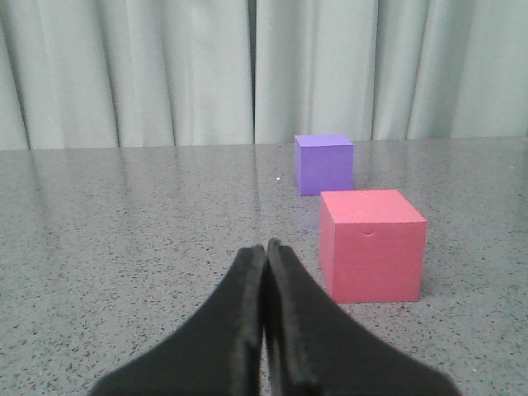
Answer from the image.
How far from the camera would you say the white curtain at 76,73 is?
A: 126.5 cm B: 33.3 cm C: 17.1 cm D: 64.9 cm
D
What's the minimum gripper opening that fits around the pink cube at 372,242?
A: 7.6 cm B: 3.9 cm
A
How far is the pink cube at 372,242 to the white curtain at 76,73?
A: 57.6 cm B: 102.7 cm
A
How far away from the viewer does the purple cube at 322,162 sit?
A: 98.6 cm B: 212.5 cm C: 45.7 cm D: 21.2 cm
C
